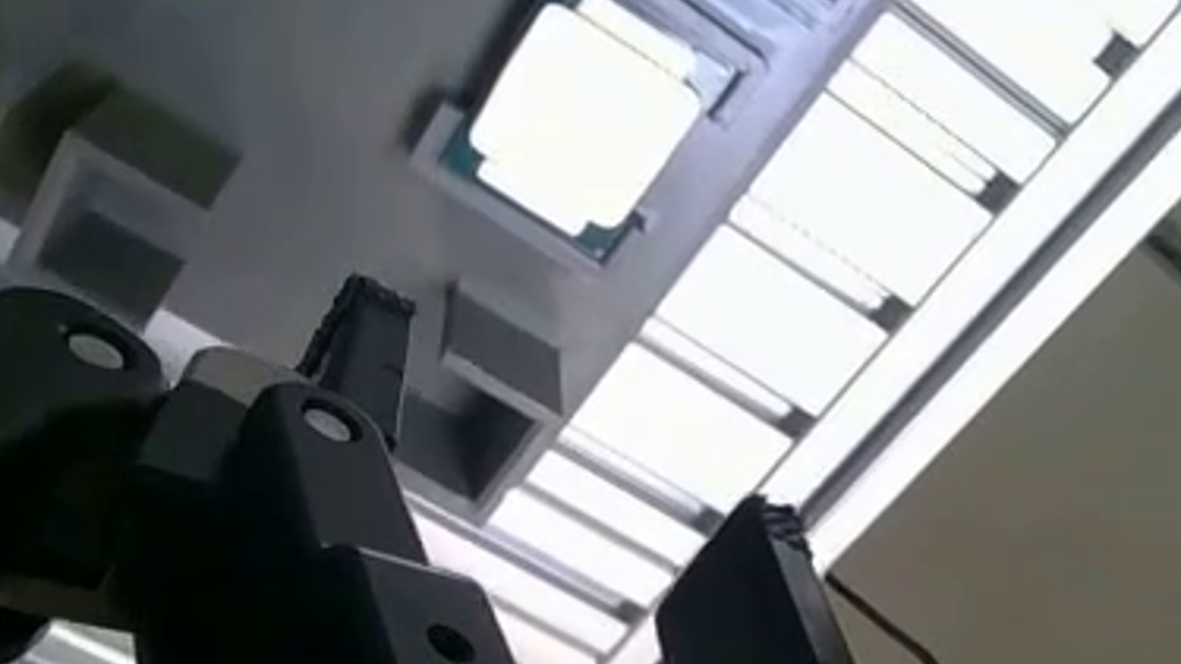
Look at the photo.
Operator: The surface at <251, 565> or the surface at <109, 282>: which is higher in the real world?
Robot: surface at <251, 565>
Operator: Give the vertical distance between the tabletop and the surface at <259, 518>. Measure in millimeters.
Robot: 215
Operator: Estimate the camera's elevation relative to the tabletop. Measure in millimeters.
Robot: 297
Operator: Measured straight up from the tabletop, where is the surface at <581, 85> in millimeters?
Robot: 18
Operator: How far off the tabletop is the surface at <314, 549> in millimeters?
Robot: 223
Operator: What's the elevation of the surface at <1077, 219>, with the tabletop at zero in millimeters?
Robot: 0
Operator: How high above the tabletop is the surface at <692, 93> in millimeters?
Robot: 18
